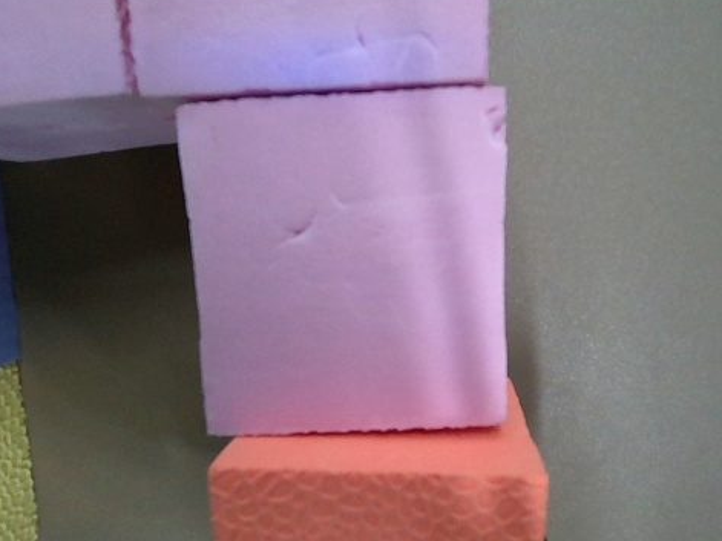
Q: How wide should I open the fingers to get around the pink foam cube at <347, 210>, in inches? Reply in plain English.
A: The physical width of the pink foam cube at <347, 210> comes out to 2.2 in.
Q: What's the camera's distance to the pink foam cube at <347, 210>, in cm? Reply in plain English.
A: The estimated depth of the pink foam cube at <347, 210> from the camera is 10.6 cm.
